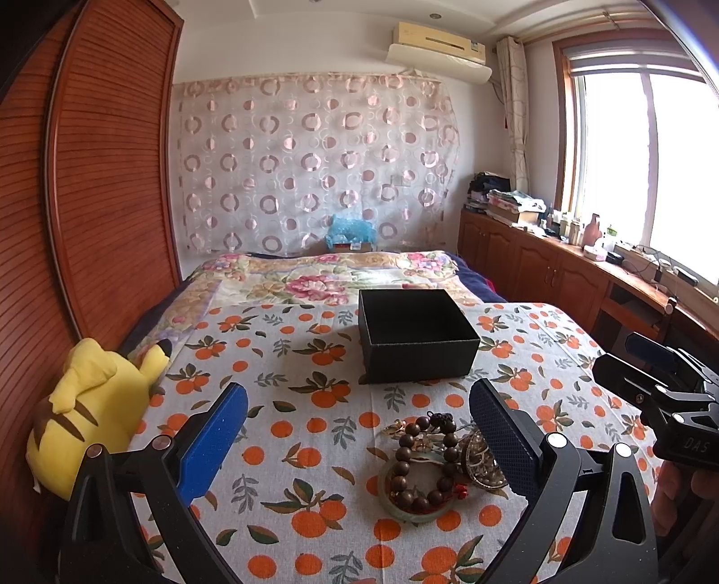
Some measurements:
Which is further into the scene, the surface at 246,290 or the square black cardboard box at 416,335?
the surface at 246,290
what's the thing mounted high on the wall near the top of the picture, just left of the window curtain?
an air conditioner
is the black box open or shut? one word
open
How much further away from here is the surface at 282,205 than the orange-print cloth at 315,431?
around 173.8 cm
I'm wondering how far the square black cardboard box at 416,335 is from the orange-print cloth at 315,431.
around 20.5 cm
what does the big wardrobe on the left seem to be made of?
reddish-brown wood
